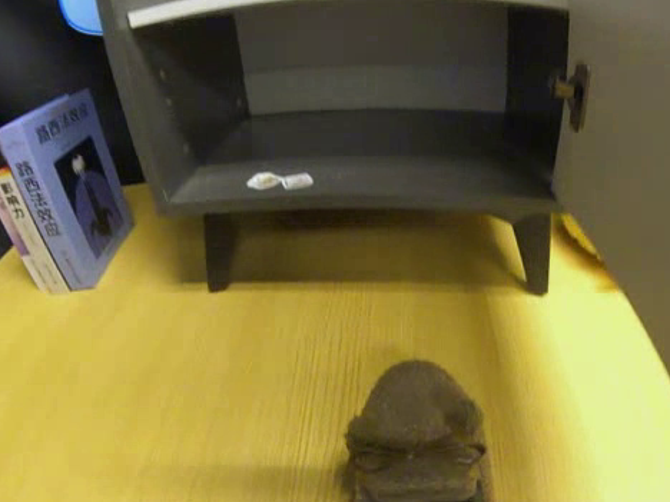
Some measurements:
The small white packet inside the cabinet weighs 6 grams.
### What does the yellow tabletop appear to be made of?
Wood or wood-effect material

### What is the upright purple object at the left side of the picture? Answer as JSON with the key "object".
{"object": "book"}

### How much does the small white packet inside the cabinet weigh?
6 grams

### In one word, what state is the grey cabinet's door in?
Open

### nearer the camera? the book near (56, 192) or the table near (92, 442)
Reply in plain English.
Of the book near (56, 192) and the table near (92, 442), the camera is closer to the table.

